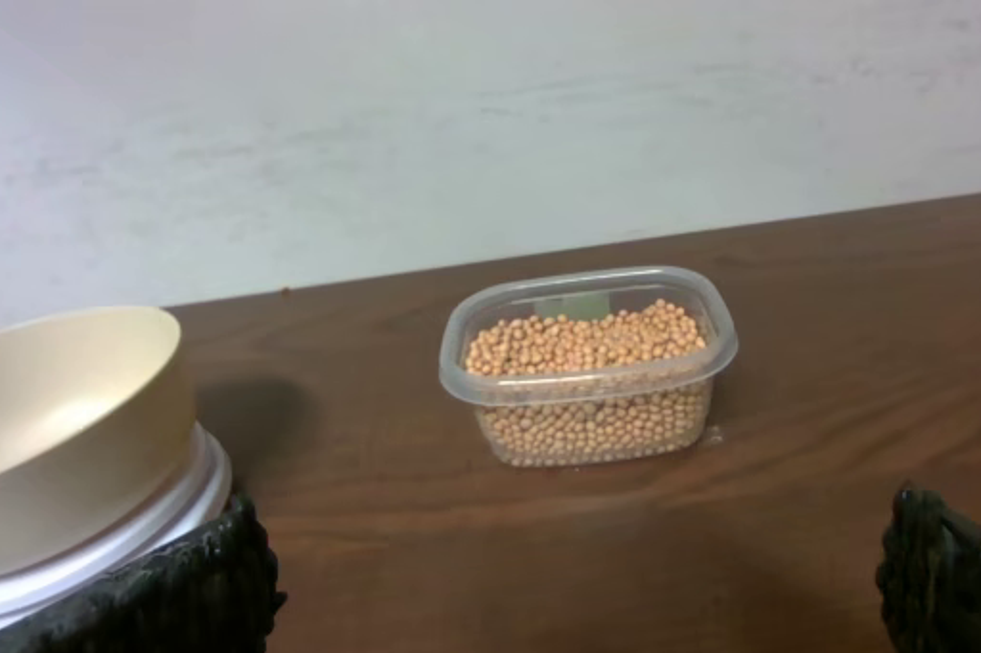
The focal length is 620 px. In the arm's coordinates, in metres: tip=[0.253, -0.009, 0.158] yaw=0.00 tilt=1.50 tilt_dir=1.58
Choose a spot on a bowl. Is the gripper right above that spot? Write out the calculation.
Bowl: pixel (77, 393)
Going straight down, the gripper lands: below the image
Offset right in the image: about -0.315 m
Offset up in the image: about 0.243 m
Image right, in the arm's axes = (cos(yaw), sin(yaw)) = (cos(0.00), sin(0.00)) = (1.000, 0.000)
Image up, in the arm's axes = (-sin(yaw), cos(yaw)) = (0.000, 1.000)
Move = offset right * image right + offset up * image up = -0.315 * (1.000, 0.000) + 0.243 * (0.000, 1.000) = (-0.315, 0.243) m
New position = tip + move = (0.253, -0.009) + (-0.315, 0.243) = (-0.062, 0.234) m
Length of the move = sqrt((-0.315)^2 + 0.243^2) = 0.398 m
Lined up (within 0.02 m)? 0.398 >= 0.02, so no
